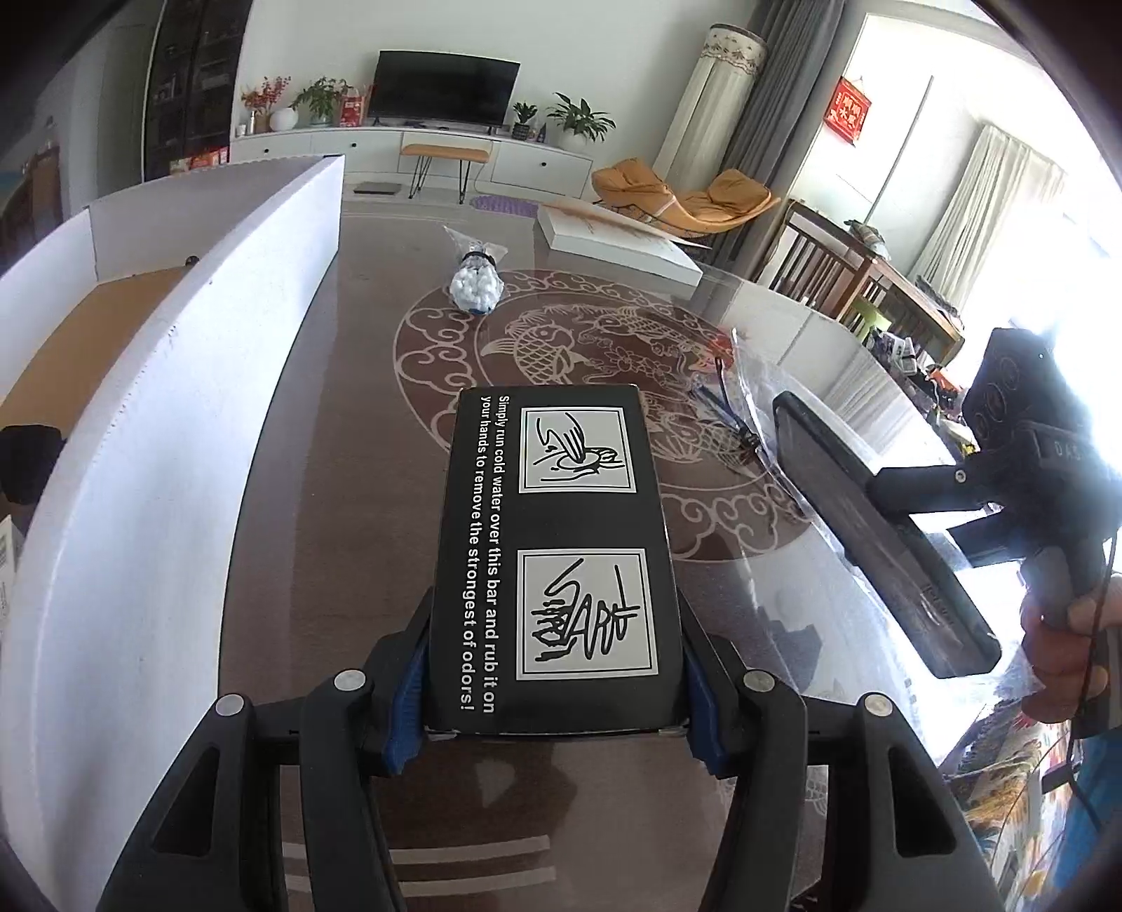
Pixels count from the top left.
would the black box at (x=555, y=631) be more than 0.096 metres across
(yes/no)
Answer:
No.
